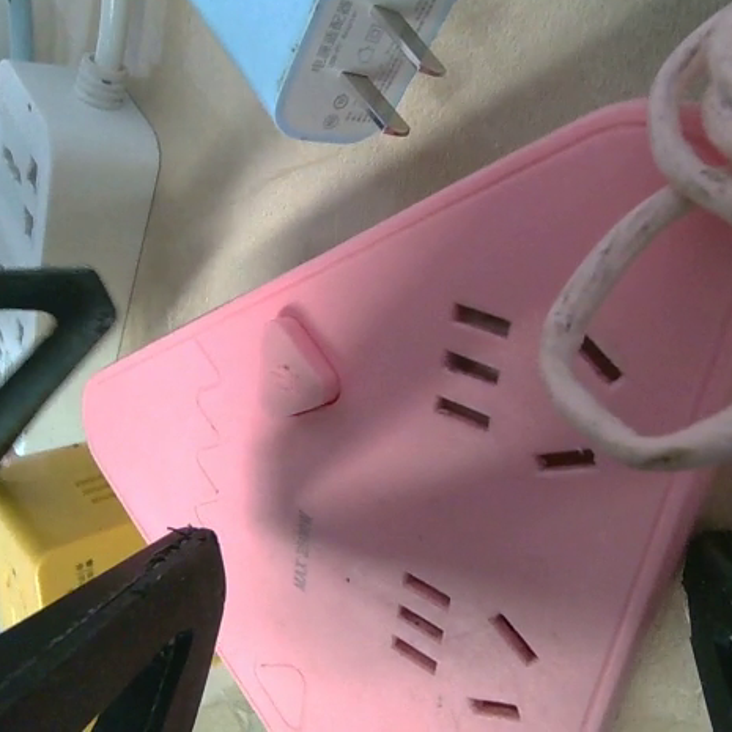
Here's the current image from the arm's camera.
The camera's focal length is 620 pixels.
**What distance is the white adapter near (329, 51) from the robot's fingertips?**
3.4 in.

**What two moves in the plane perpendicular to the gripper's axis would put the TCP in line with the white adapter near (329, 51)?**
0.9 in to the left / 2.8 in up.

